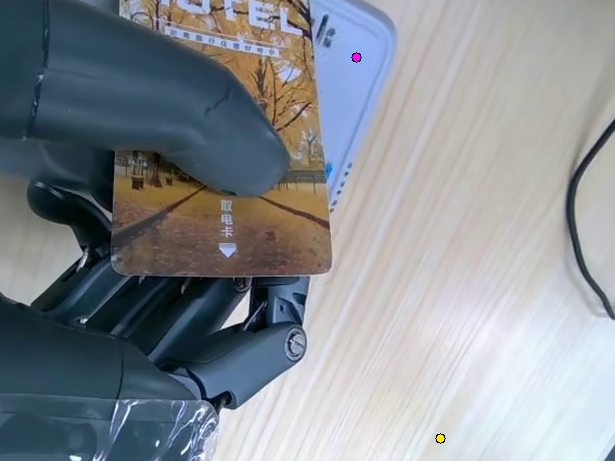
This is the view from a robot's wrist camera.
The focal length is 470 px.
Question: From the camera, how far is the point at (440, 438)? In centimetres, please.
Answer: I'd say 32.0cm.

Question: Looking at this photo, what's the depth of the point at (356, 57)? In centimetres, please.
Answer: Close to 15.4cm.

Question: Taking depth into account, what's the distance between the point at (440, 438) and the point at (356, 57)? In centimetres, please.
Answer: Around 26.8cm.

